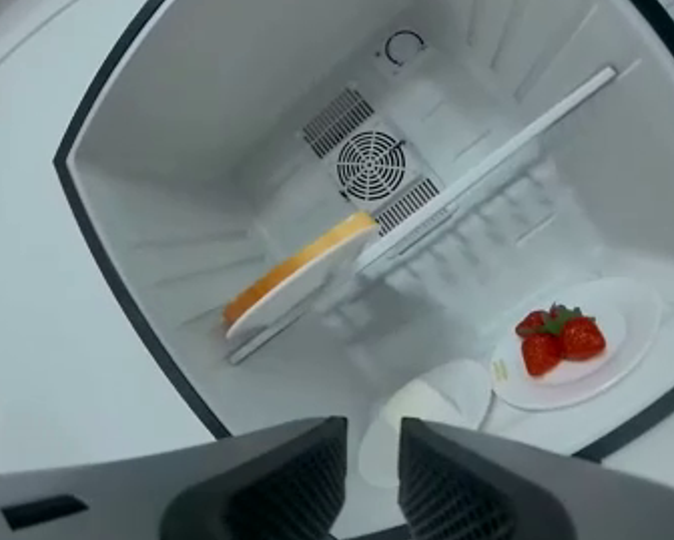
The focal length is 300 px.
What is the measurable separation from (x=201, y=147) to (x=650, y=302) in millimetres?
463

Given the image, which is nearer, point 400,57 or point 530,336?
point 530,336

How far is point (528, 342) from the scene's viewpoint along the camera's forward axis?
8.13 inches

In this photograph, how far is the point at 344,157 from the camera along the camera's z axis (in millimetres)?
352

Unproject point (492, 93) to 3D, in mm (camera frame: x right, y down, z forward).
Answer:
(170, -202, 287)

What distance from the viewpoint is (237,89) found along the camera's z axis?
0.286 m

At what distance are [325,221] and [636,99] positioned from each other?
32.9 centimetres

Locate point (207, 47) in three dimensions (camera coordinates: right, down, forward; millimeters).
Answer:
(-115, -189, 221)

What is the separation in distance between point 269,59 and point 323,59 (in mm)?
71

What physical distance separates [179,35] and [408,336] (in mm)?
389

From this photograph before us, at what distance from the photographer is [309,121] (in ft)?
1.192

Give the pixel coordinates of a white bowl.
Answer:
[422, 414]

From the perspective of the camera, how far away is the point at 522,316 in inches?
12.24

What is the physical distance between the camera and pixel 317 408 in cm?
29.2

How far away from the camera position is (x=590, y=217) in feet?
0.885

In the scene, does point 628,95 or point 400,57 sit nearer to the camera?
point 628,95

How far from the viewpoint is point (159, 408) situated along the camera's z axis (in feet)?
1.690

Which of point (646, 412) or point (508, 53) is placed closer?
point (646, 412)
